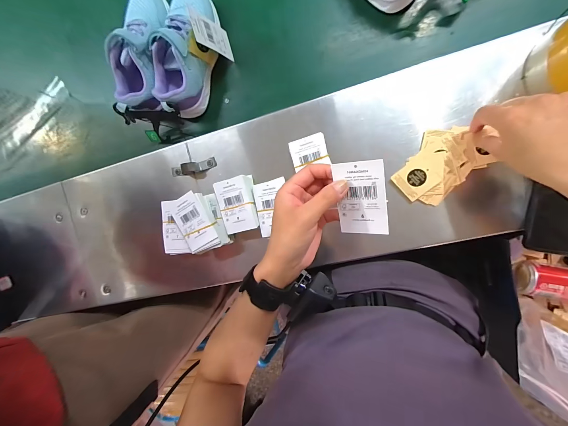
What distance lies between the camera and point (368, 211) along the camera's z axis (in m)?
0.249

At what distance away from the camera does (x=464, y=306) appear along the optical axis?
0.351 m

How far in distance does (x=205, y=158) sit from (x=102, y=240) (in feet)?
0.994

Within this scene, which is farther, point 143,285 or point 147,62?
point 143,285

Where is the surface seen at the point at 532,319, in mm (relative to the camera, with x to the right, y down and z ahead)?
(361, 154, 360)

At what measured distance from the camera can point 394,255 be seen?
0.376m

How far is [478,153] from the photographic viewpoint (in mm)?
317

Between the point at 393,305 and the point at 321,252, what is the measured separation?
0.162 meters

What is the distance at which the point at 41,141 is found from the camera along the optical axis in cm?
46.3

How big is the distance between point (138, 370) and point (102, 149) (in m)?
0.404

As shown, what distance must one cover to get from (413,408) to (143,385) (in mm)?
382

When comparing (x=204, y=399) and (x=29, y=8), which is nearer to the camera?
(x=204, y=399)

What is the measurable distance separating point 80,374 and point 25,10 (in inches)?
47.90

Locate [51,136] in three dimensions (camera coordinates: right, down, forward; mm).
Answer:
(-429, -141, 457)

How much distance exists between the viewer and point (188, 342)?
0.477m

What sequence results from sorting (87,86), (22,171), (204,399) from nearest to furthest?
1. (204,399)
2. (87,86)
3. (22,171)

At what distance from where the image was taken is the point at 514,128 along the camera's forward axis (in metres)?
0.235

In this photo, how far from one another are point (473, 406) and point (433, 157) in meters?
0.260

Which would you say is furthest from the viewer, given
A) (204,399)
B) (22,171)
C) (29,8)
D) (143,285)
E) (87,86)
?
(29,8)

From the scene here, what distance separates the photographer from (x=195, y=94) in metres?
0.375

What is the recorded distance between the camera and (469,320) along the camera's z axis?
1.115 ft

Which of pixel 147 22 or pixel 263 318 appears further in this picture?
pixel 147 22

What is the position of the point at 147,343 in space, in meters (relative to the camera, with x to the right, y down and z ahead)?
(-0.238, 0.229, 0.433)
